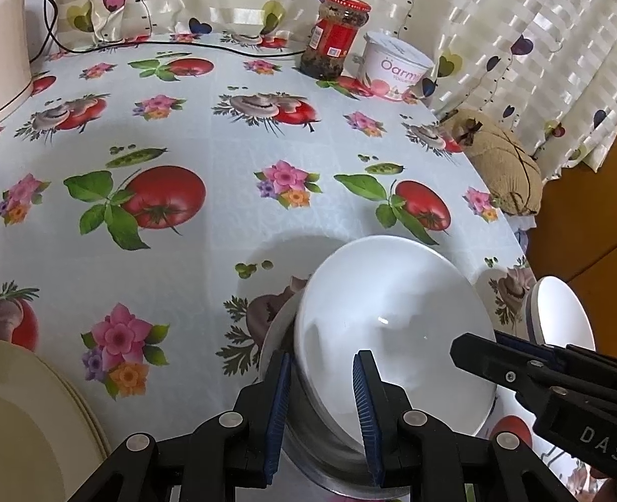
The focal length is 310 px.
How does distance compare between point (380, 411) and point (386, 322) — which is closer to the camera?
point (380, 411)

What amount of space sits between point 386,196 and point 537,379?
0.739 ft

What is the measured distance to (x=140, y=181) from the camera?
221mm

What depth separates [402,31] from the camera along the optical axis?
18.44 inches

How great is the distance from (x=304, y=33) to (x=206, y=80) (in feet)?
0.80

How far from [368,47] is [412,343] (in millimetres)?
425

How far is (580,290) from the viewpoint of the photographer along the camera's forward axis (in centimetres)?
67.6

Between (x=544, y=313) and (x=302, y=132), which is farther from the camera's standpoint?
(x=302, y=132)

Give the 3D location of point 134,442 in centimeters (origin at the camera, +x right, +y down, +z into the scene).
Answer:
(-4.6, 4.8, 6.0)

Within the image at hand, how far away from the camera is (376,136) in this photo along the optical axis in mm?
355

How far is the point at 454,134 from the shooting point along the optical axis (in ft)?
1.99

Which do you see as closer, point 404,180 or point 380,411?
point 380,411

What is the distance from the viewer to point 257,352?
0.18 m

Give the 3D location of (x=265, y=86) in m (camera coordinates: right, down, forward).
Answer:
(-0.055, -0.212, 0.356)

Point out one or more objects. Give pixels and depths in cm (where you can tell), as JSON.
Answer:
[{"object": "red-lidded jar", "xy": [339, 34], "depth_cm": 34.8}, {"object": "steel bowl", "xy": [321, 452]}, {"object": "yogurt tub", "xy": [397, 70], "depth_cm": 38.7}, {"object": "white bowl", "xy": [397, 327], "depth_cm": 17.7}, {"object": "tablecloth", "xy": [200, 256], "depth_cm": 20.1}]

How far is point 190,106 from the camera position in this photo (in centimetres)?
29.1

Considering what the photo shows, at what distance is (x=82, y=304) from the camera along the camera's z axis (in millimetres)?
157

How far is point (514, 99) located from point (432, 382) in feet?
2.78
